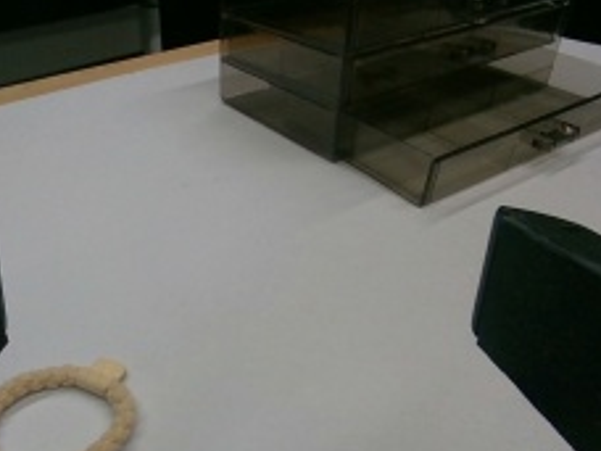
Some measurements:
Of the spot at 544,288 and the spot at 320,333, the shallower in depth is the spot at 544,288.
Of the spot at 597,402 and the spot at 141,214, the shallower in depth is the spot at 597,402.
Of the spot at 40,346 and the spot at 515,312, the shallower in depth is the spot at 515,312.
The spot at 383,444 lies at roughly 8 inches from the camera.
